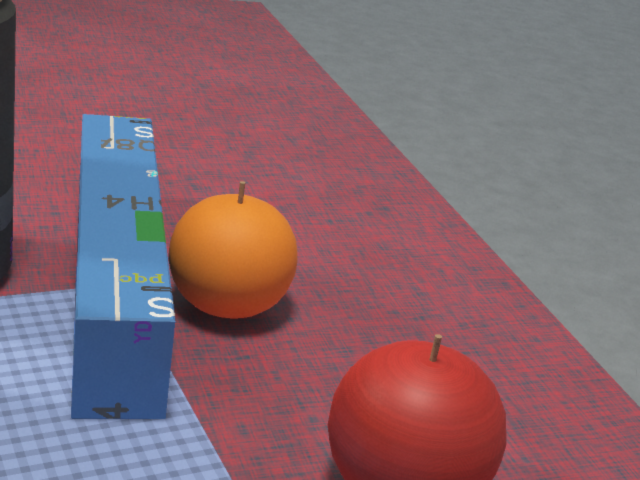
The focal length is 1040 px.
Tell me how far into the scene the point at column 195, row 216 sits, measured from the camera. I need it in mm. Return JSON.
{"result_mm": 467}

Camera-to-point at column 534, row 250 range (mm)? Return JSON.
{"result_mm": 2583}

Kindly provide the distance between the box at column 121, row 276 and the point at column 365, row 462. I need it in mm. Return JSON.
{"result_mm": 125}

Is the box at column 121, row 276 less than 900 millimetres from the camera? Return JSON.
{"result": true}

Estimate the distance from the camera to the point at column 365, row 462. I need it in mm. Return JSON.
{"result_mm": 359}

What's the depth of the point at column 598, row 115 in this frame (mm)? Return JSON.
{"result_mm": 3607}

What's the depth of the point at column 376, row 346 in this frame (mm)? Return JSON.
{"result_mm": 485}

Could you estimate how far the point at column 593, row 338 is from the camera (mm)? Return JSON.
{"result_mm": 2242}

